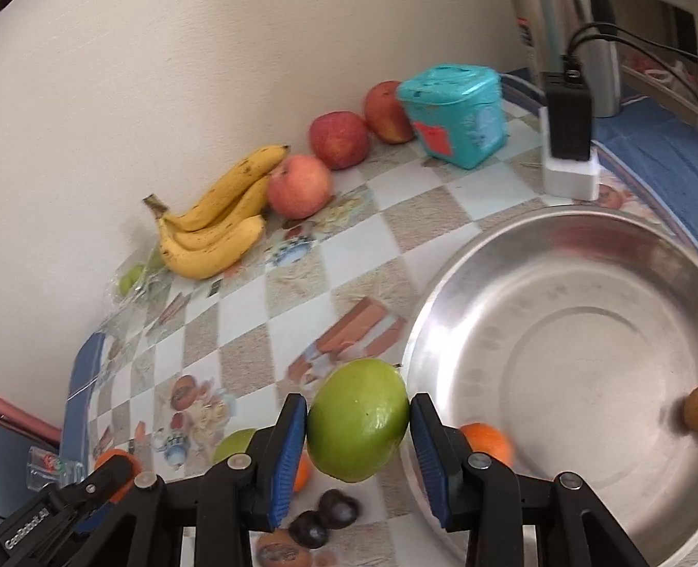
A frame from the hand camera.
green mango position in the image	<357, 421>
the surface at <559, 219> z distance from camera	17.4 cm
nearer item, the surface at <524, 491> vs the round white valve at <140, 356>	no round white valve visible
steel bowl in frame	Y
